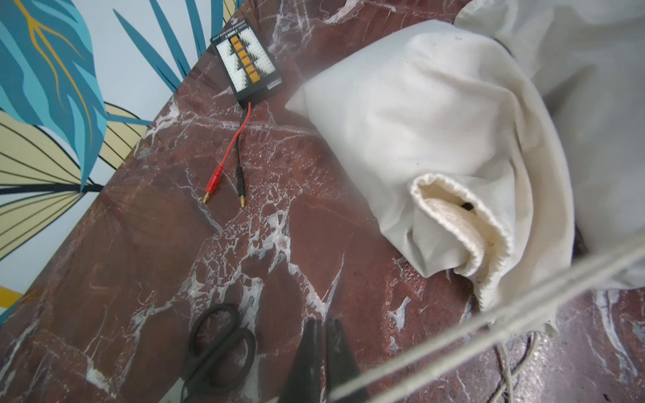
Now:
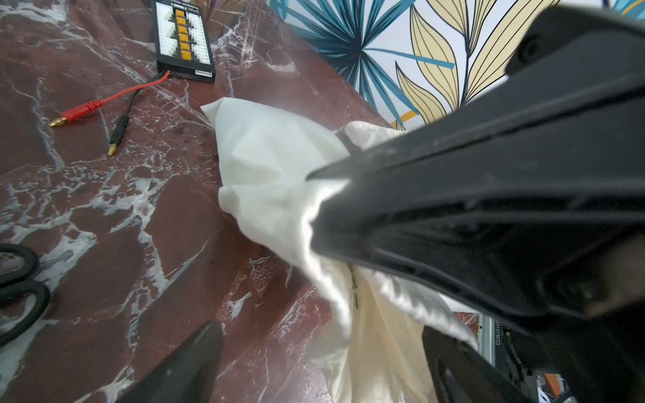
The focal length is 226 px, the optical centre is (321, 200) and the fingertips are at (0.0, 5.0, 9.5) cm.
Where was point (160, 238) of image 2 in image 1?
[304, 265]
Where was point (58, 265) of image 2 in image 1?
[249, 310]
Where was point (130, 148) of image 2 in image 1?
[253, 192]
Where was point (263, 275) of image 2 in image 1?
[415, 273]
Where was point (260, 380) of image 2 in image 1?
[457, 396]
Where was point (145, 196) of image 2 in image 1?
[279, 230]
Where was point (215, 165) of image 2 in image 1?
[320, 171]
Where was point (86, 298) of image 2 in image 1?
[275, 333]
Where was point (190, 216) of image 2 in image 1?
[320, 234]
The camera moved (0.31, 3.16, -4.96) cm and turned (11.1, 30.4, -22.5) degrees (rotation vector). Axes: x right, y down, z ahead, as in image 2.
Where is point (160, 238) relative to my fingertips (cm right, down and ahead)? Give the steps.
Same point in image 1: (304, 265)
Lens distortion: small
Without the rotation = (304, 265) rotated by (-11.1, -30.4, 22.5) degrees = (112, 295)
Disparity in y = 295 - 238 = 57 px
Pixels from centre = 295 - 200 = 95 px
Depth = (focal length * move down - pixels from centre * move ahead) / disparity = (226 * 3.16 - 95 * (-4.96)) / 57 = (714.16 - (-471.2)) / 57 = 1185.36 / 57 = 20.8 cm
Right of the camera ≈ -14.9 cm
Down from the camera ≈ 3.3 cm
From the fingertips = (right, down, depth) - fingertips = (-14.9, 3.3, 20.8) - (0.0, 5.0, 9.5) = (-14.9, -1.7, 11.3) cm
Is that point where the fingertips would close? no
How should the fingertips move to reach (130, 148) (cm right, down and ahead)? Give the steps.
Same point in image 1: (253, 192)
Lens distortion: small
Without the rotation = (253, 192) rotated by (-11.1, -30.4, 22.5) degrees = (85, 176)
Disparity in x = 85 - 130 = -45 px
Pixels from centre = 85 - 321 = -236 px
Depth = (focal length * move right - pixels from centre * move ahead) / disparity = (226 * 0.31 - (-236) * (-4.96)) / (-45) = (70.06 - 1170.56) / (-45) = -1100.5 / (-45) = 24.5 cm
Right of the camera ≈ -20.8 cm
Down from the camera ≈ -5.3 cm
From the fingertips = (right, down, depth) - fingertips = (-20.8, -5.3, 24.5) - (0.0, 5.0, 9.5) = (-20.8, -10.3, 15.0) cm
Is that point where the fingertips would close? no
